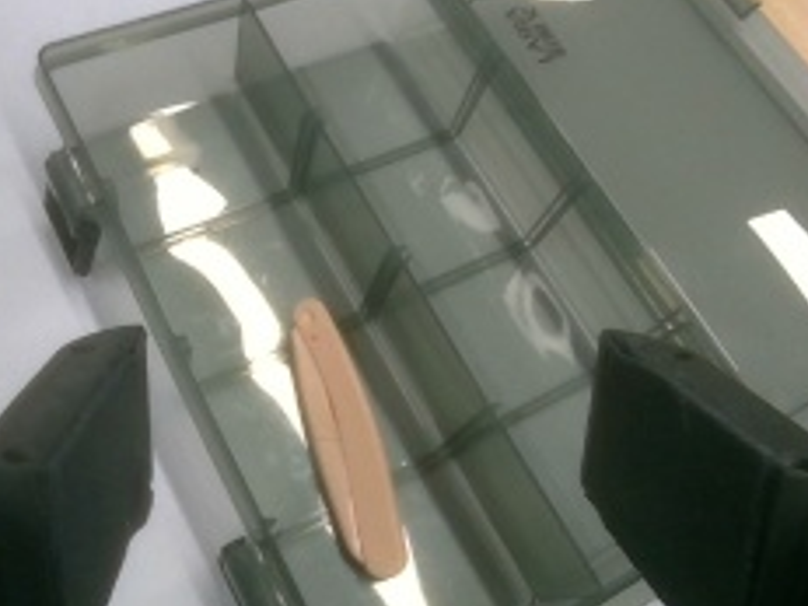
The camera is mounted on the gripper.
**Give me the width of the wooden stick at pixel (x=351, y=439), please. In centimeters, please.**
2.0 cm

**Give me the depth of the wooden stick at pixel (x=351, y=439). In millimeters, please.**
210 mm

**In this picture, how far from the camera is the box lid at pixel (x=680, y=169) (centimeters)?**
27.0 cm

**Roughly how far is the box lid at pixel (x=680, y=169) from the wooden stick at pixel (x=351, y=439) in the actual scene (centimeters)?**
16.1 cm

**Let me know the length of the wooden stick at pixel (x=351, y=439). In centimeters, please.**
8.1 cm

